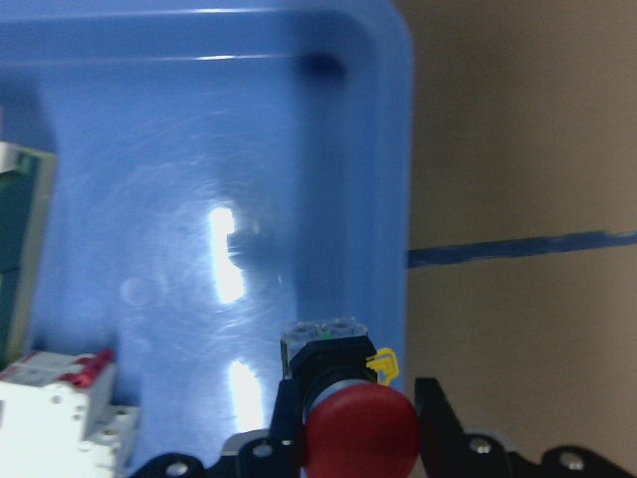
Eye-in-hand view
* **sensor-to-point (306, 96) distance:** 225 mm
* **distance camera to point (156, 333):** 240 mm
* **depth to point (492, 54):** 234 mm
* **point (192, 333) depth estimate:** 241 mm
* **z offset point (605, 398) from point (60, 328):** 45 mm
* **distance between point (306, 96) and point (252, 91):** 26 mm
